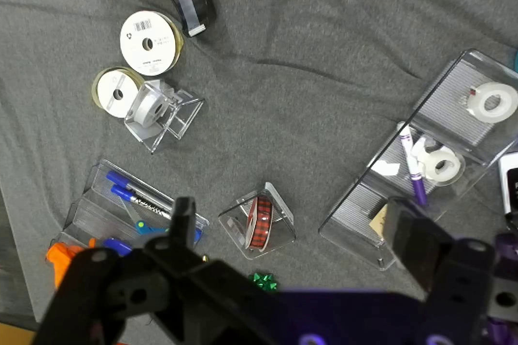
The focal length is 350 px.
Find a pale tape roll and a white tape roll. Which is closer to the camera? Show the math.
Pale tape roll: at (489, 116), depth ≈ 49.4 cm
White tape roll: at (116, 86), depth ≈ 63.0 cm
Comparison: 49.4 < 63.0
Answer: pale tape roll
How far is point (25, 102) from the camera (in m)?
0.717
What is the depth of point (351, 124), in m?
0.571
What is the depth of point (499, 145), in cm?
52.3
